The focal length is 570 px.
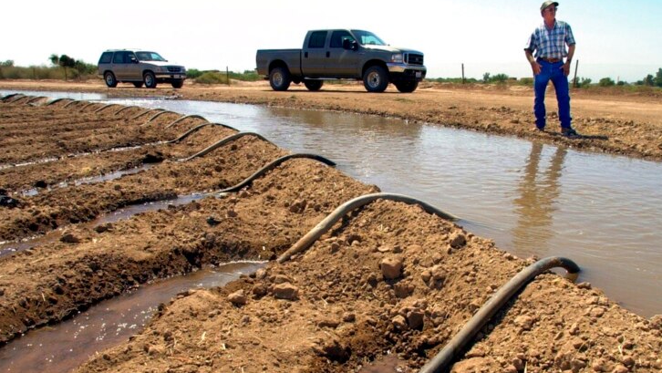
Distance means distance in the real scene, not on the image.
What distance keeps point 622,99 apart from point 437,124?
9.30 metres

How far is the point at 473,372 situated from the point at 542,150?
6.67 m

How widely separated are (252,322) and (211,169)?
4119 millimetres

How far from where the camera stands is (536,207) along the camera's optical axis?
5.68 m

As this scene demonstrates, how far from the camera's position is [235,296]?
3.54 metres

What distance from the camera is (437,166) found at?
7.57m

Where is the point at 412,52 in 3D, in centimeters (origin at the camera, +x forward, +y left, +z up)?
(1732, -247, 406)

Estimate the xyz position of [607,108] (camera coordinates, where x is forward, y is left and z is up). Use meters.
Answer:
(13.69, -6.59, 1.87)

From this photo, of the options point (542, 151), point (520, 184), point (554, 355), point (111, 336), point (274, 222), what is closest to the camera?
point (554, 355)

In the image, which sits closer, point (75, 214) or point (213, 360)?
point (213, 360)

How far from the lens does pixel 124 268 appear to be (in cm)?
408

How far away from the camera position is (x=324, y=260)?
4.13m

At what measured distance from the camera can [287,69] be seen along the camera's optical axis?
19639 mm

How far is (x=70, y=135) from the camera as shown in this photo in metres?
9.66

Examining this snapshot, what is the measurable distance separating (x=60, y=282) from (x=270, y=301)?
4.67 feet

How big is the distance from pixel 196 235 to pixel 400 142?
5.45m

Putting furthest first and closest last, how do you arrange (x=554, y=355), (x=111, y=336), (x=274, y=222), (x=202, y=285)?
(x=274, y=222), (x=202, y=285), (x=111, y=336), (x=554, y=355)

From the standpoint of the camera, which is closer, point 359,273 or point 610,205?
point 359,273

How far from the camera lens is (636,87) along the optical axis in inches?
881

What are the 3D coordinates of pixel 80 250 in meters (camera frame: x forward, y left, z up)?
(4.21, 1.86, -0.47)

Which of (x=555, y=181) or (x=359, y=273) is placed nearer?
(x=359, y=273)

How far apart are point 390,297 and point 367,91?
16.2 meters

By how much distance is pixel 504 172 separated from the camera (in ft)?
23.7
